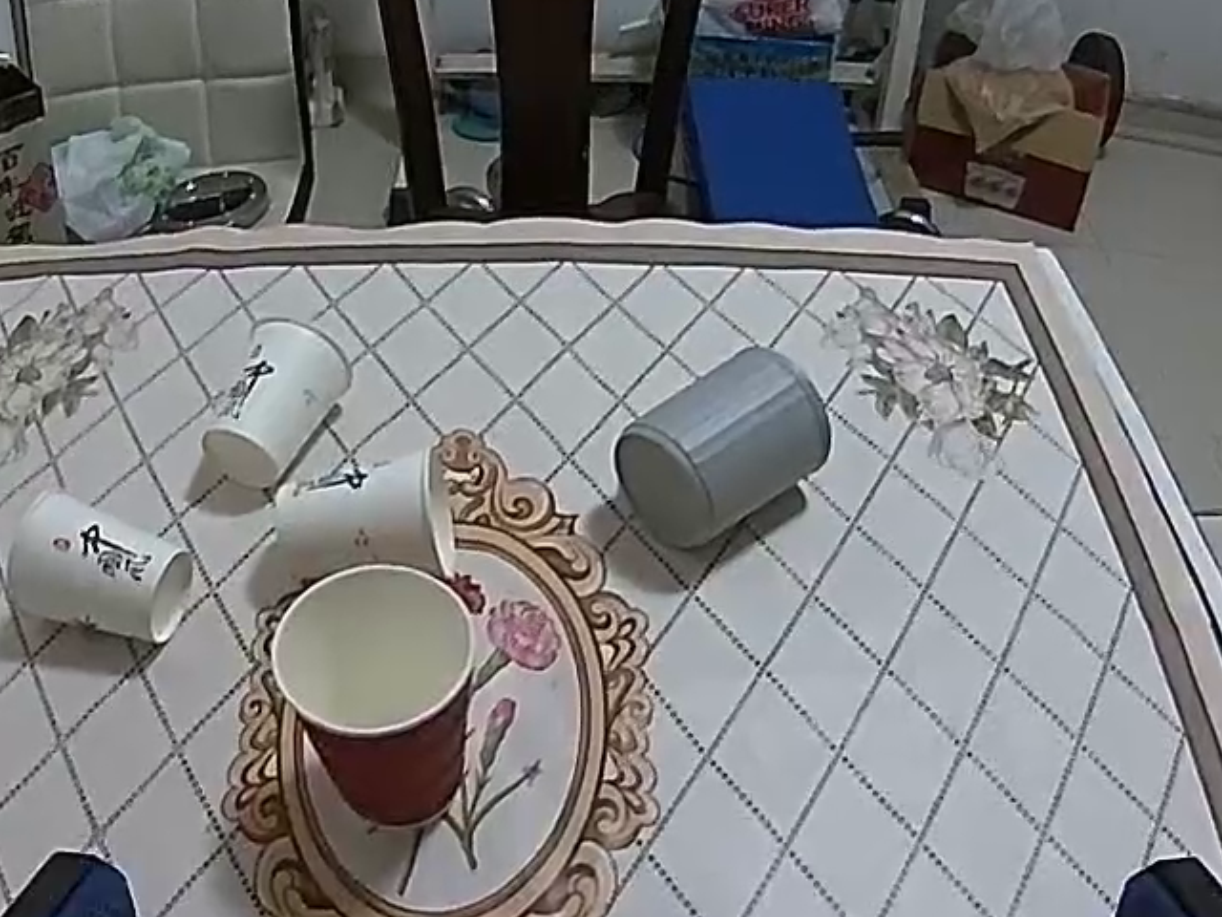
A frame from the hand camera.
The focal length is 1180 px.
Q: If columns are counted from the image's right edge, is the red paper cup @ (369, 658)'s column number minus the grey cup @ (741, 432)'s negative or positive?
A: positive
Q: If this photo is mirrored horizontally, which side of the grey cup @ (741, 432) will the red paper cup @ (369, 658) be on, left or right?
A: right
